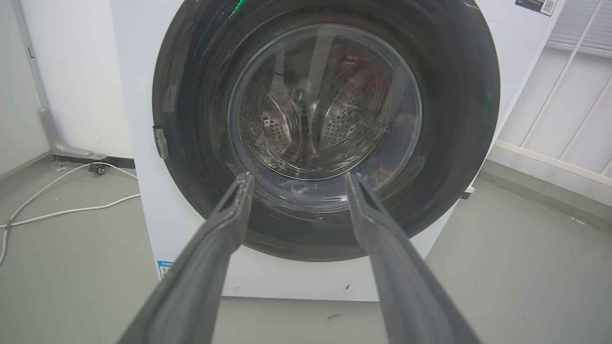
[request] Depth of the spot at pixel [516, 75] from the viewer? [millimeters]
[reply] Roughly 359 mm from the viewpoint.
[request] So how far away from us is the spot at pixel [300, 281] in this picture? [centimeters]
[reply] The spot at pixel [300, 281] sits about 58.8 cm away.
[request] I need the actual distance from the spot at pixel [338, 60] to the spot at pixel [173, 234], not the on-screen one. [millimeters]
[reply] Close to 469 mm.
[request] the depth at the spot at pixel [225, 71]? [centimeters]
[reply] I'd say 33.5 cm.
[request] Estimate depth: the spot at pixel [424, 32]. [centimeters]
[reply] 29.9 cm, roughly.
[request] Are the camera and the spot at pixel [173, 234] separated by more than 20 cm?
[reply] Yes
